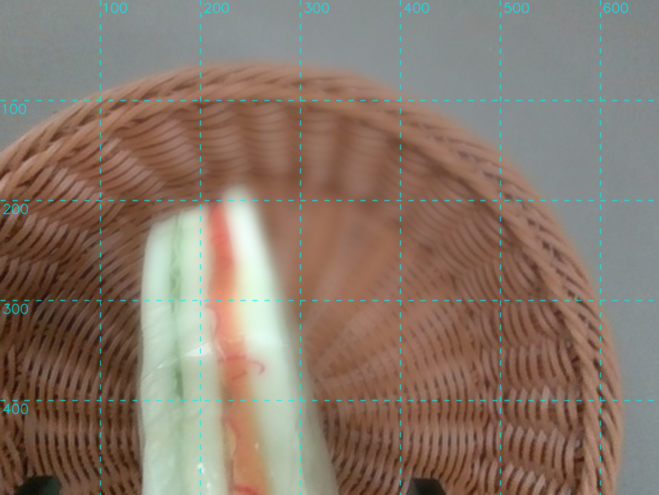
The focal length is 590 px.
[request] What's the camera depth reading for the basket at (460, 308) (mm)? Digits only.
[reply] 277
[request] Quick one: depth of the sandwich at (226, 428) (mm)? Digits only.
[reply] 169
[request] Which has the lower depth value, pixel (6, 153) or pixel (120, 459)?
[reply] pixel (6, 153)
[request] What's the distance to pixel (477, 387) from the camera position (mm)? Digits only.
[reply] 279
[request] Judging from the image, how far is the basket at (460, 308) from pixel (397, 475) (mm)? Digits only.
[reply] 84
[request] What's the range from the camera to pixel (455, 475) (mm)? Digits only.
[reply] 274
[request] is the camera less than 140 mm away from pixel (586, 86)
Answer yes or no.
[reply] No.
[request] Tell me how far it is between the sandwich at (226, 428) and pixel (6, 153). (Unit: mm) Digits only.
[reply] 132
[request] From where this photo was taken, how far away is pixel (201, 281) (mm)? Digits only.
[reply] 208
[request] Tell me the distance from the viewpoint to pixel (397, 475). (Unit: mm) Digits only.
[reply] 273
